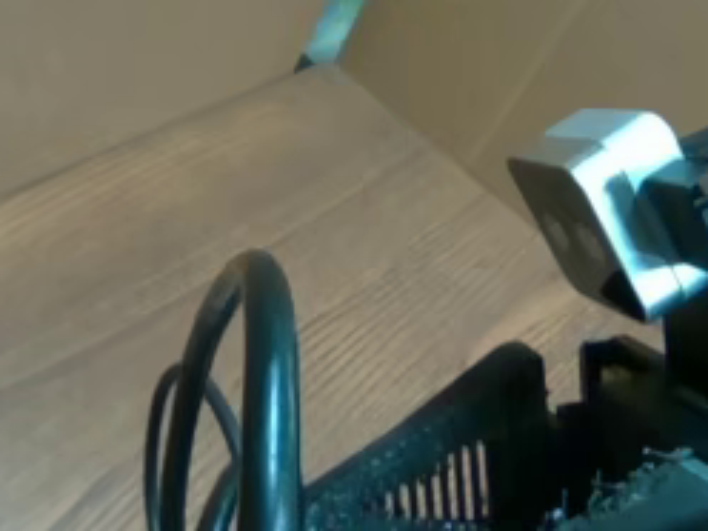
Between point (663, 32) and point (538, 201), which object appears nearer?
point (538, 201)

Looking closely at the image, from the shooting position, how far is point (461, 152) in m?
1.12

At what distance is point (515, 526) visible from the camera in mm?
256

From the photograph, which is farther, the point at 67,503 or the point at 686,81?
the point at 686,81

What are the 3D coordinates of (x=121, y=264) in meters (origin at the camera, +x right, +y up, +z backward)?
(-0.204, 0.001, -0.800)

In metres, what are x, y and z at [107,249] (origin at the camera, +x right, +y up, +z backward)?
(-0.218, 0.014, -0.804)

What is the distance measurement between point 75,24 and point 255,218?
0.886 ft

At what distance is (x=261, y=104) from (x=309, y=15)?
4.38 inches

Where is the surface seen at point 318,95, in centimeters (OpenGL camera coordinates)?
(-4.4, 20.1, -110.8)

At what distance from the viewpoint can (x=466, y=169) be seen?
3.681ft

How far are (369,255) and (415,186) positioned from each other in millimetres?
149

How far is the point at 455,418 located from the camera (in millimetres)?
246

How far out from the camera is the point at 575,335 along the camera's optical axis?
99.1 cm

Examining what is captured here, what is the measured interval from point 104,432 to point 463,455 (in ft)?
1.58

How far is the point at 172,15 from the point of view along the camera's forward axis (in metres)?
0.82

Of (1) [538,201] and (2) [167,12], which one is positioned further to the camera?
(2) [167,12]

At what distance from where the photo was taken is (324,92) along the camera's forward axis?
3.663 ft

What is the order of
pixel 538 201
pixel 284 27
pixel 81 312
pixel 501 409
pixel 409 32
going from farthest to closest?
pixel 409 32
pixel 284 27
pixel 81 312
pixel 501 409
pixel 538 201

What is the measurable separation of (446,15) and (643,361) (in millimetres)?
870

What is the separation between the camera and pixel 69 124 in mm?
809

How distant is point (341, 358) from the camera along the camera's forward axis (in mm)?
832

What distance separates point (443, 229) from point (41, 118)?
45.0 centimetres

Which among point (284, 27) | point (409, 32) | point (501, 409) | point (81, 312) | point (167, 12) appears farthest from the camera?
point (409, 32)
